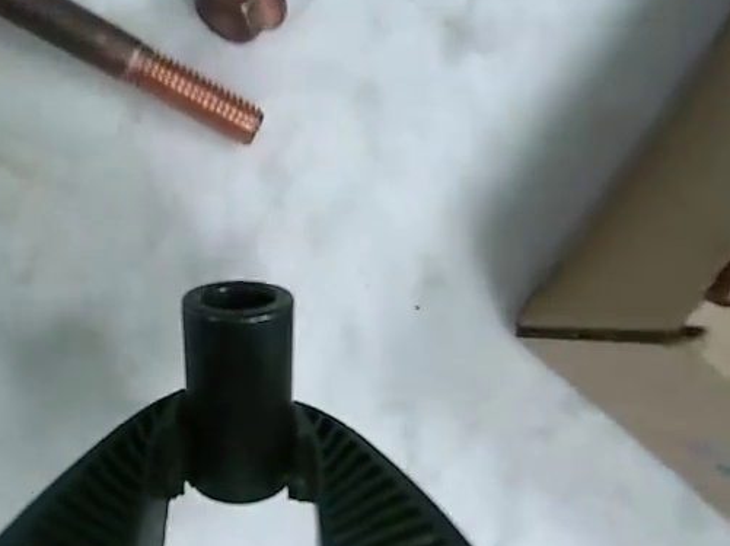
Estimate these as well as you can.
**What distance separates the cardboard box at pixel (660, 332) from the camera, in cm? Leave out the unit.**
11.3

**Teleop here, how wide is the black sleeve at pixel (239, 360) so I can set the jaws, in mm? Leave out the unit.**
20

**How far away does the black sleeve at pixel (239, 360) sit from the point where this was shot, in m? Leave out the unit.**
0.113

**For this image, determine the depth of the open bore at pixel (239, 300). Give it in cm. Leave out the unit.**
12.5

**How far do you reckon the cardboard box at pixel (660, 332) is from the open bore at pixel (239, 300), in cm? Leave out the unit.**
7.4

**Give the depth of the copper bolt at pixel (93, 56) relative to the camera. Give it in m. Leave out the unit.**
0.131

